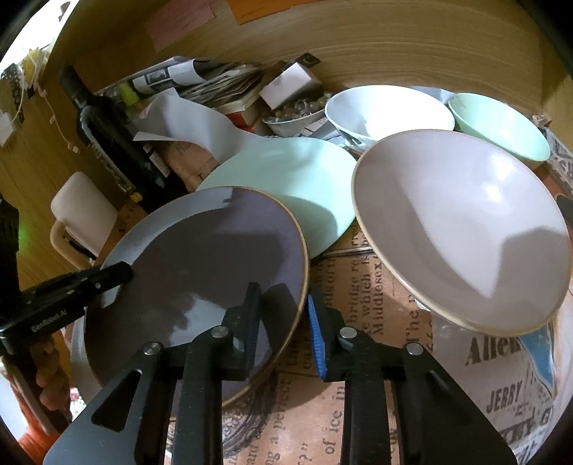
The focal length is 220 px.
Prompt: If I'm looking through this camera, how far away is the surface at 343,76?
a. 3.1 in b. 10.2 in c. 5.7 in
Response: b. 10.2 in

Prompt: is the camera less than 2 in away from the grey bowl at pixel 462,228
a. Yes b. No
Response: b. No

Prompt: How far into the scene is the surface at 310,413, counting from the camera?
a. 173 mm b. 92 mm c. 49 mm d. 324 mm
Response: b. 92 mm

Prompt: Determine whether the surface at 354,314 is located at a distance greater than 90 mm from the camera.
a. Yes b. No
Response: a. Yes

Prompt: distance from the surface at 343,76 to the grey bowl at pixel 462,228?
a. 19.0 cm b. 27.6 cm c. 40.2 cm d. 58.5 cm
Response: b. 27.6 cm

